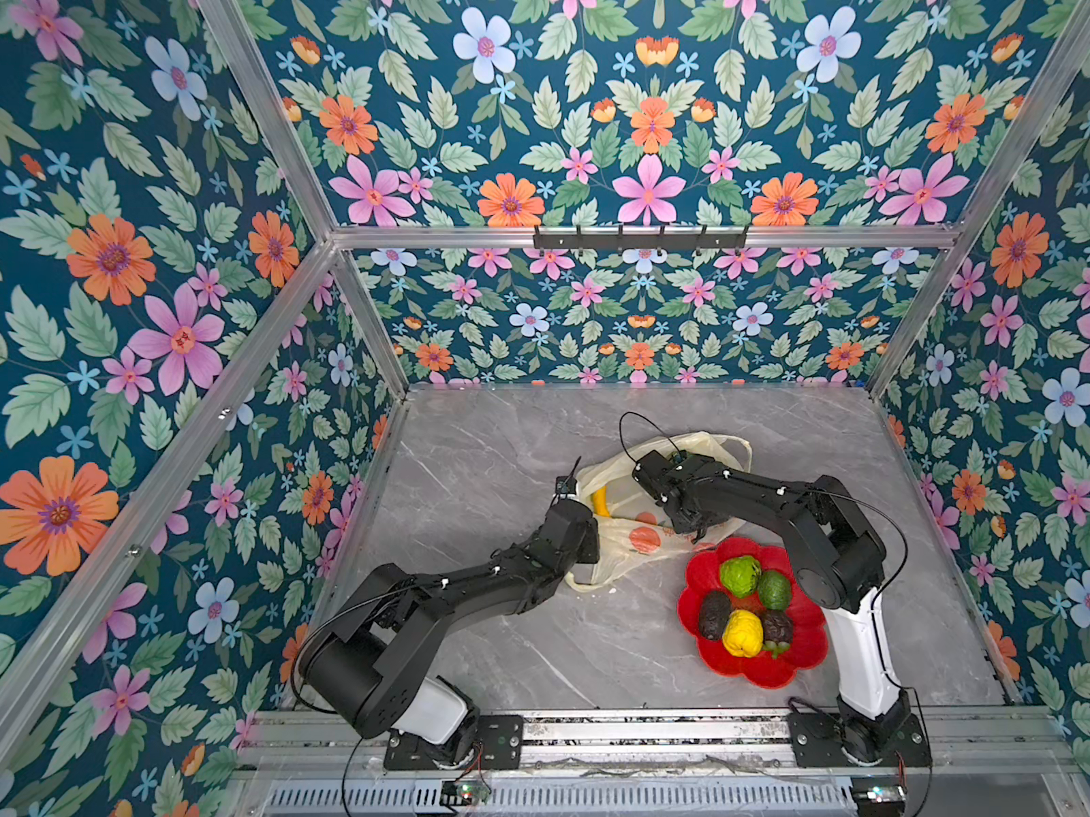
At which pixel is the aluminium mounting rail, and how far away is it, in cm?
(267, 740), 76.8 cm
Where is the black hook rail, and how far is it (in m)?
(618, 242), 0.926 m
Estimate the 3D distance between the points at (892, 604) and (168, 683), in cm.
110.4
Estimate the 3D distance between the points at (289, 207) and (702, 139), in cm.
71.6
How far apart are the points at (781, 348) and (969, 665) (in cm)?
71.6
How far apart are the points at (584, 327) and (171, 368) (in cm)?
72.6
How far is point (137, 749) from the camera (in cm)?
59.6
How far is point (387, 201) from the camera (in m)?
0.910
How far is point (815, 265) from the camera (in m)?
1.020
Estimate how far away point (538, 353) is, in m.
1.198
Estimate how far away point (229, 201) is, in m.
0.733
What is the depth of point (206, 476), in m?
0.695
